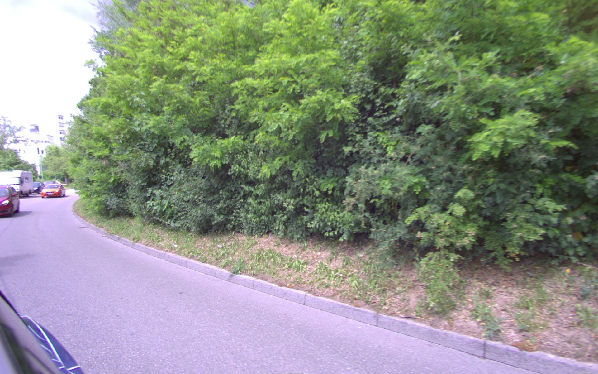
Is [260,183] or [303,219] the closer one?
[303,219]

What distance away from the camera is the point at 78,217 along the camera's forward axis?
15.8 metres

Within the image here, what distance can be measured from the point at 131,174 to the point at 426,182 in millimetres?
9538

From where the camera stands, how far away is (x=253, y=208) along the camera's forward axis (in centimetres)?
610

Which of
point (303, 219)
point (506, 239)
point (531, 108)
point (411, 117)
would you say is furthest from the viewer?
point (303, 219)

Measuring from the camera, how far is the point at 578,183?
299 cm

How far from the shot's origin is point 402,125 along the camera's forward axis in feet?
13.1

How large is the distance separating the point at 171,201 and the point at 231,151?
2.73m

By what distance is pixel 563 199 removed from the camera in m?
2.81

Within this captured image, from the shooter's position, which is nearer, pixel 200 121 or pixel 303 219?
pixel 303 219

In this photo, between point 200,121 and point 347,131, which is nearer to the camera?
point 347,131

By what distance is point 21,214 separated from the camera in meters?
19.1

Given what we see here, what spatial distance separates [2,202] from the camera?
54.8 ft

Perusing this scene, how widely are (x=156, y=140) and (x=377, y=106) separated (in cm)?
540

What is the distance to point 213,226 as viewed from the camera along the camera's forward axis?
6954 millimetres

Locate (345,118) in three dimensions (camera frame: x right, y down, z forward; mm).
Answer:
(704, -889, 4249)

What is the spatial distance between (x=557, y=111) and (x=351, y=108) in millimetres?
2140

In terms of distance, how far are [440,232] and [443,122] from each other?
130cm

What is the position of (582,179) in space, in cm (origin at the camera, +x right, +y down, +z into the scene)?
(275, -6, 296)

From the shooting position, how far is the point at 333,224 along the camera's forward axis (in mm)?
4718

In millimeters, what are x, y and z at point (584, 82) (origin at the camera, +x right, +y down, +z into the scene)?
(2394, -827, 2562)

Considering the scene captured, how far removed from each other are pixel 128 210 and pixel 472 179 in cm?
1044

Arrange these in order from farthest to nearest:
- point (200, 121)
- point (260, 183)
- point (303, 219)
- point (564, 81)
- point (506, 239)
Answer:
point (200, 121), point (260, 183), point (303, 219), point (506, 239), point (564, 81)
